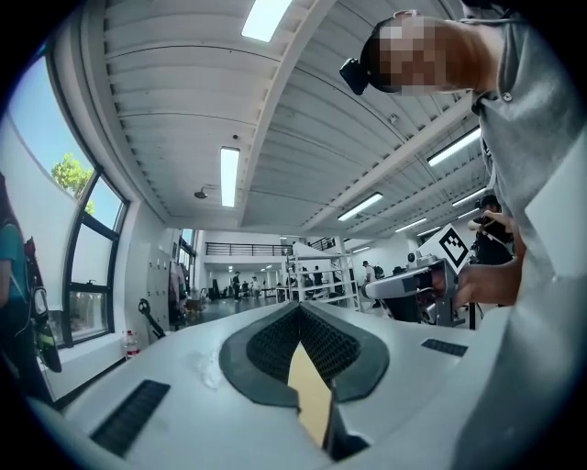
From the viewpoint of this photo, the point at column 261, row 178 is two hundred twenty-four centimetres away.
The point at column 171, row 202 appears at a camera distance of two hundred thirty-five centimetres.
Ranking the point at column 334, row 173 and the point at column 266, row 225 by depth, the farther comes out as the point at column 266, row 225.
